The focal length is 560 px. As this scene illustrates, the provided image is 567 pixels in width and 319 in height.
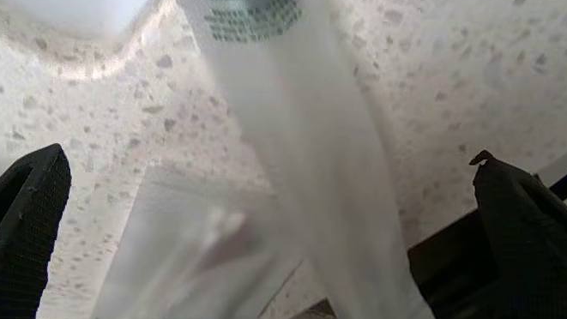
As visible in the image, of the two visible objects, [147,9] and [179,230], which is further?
[179,230]

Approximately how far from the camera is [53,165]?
11.6 cm

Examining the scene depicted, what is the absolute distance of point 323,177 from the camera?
0.573ft

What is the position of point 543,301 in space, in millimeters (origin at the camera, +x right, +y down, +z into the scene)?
(47, 26, 105)

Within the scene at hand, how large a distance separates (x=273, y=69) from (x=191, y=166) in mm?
52

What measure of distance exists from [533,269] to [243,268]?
121 millimetres

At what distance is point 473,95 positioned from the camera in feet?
0.548

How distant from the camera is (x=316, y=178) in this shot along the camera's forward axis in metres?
0.175

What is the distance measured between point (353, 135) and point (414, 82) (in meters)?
0.022

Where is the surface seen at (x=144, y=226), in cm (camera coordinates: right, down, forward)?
(-4.8, 2.3, 18.9)

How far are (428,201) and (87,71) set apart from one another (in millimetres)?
120

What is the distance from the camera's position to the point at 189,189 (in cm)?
18.0

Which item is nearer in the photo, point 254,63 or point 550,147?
point 254,63

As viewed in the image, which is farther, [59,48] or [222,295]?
[222,295]

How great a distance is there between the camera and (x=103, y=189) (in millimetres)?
182

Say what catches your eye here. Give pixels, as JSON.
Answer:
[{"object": "clear sachet", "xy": [194, 262]}, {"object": "long clear-wrapped stick", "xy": [297, 125]}]

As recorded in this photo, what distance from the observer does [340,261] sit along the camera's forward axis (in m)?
0.201

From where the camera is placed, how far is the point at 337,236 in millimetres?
192
